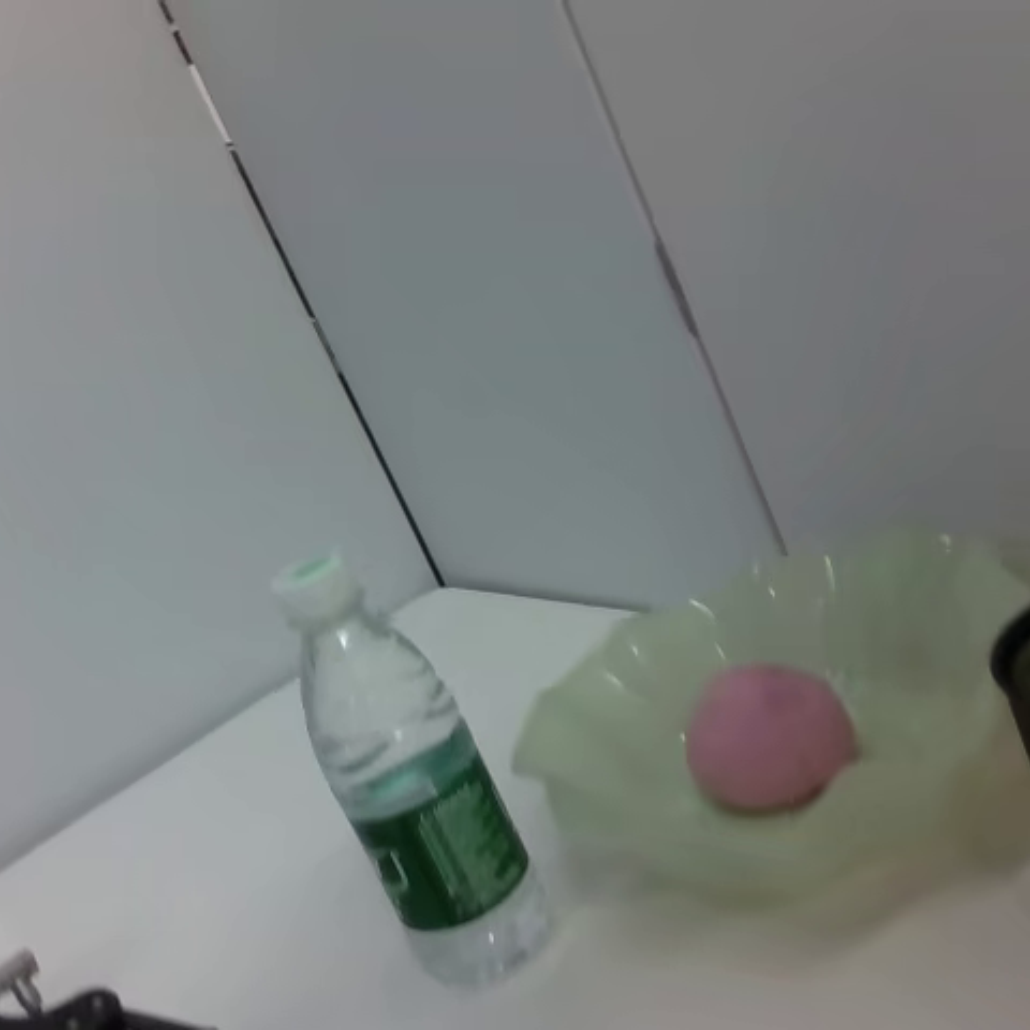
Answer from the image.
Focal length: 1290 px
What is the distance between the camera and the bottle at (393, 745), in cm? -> About 48.9 centimetres
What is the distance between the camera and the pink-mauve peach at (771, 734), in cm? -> About 51.7 centimetres
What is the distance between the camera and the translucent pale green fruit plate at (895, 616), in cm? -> About 56.5 centimetres
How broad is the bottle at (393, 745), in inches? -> About 2.3 inches
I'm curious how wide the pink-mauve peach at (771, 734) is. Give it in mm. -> About 66 millimetres
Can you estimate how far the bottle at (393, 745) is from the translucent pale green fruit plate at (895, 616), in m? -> About 0.234 metres
